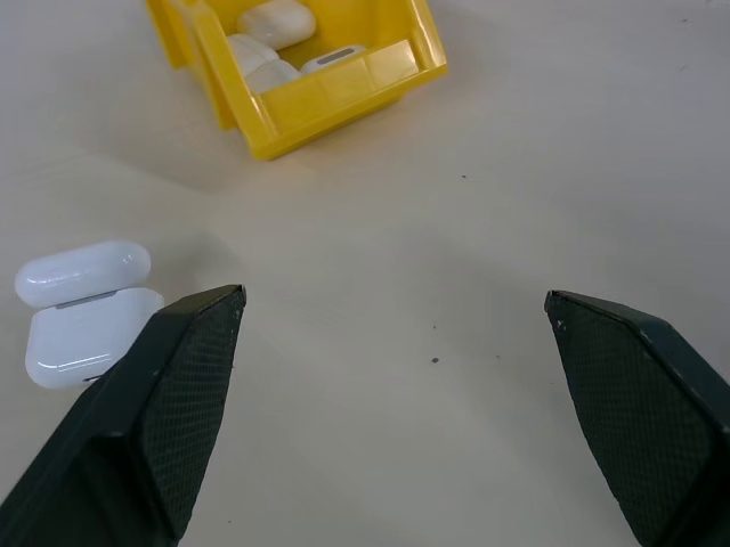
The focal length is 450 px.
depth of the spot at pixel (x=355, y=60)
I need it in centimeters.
21.7 cm.
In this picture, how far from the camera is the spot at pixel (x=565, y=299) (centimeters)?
Roughly 9.8 cm from the viewpoint.
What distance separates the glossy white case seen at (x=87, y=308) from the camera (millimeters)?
About 162 mm.
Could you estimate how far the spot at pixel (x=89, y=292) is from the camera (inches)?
6.5 in from the camera.
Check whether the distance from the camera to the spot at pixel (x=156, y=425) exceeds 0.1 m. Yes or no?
No
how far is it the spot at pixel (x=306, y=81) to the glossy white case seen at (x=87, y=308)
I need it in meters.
Just about 0.134 m.
